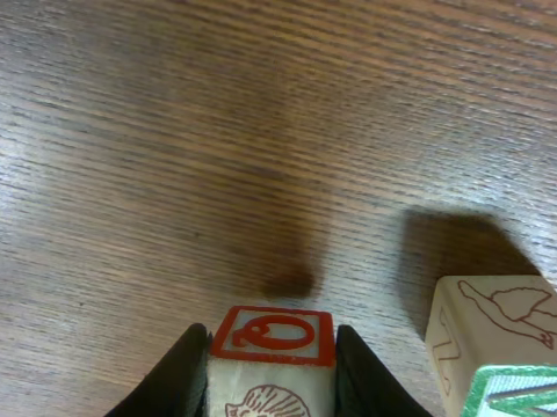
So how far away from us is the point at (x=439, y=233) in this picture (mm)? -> 104 millimeters
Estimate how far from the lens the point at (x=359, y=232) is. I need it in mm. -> 105 millimeters
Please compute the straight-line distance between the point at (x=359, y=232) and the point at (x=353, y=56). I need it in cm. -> 4.6 centimeters
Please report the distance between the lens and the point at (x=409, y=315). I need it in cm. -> 12.0 centimeters
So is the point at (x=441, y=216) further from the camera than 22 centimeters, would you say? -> No
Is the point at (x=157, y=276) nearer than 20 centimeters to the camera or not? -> Yes
